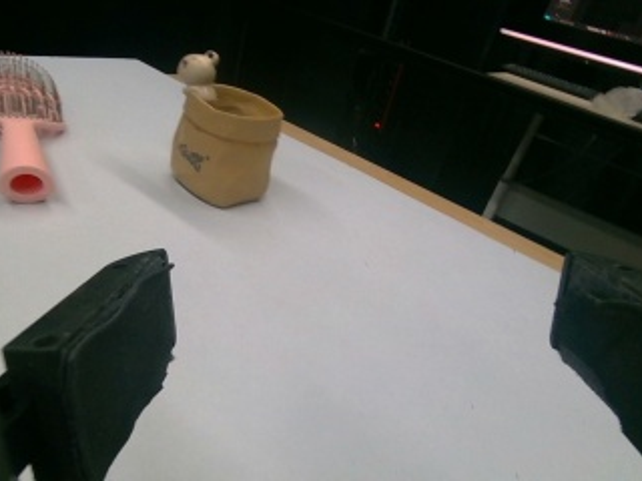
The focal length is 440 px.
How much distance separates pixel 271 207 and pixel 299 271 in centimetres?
8.9

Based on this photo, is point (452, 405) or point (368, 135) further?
point (368, 135)

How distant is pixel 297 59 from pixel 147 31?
0.620 meters

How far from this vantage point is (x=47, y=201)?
29.6cm

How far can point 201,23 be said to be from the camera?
4.327 ft

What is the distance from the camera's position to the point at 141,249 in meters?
0.279

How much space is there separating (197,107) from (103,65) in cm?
36.2

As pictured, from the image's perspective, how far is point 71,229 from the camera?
27.8 cm

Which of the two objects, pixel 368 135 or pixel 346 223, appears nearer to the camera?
pixel 346 223

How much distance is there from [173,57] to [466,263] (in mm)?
1229

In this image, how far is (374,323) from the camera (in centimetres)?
27.7

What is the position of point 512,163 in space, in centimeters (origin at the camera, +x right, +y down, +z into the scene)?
(69.8, -28.1, 157.7)

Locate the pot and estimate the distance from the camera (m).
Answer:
(223, 145), 0.321 m

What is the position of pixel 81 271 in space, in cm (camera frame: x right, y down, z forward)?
(-13.6, 1.8, 24.8)

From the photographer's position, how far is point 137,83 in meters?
0.561

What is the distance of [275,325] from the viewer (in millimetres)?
252

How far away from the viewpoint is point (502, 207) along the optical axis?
66.29 inches

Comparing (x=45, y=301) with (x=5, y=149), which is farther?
(x=5, y=149)
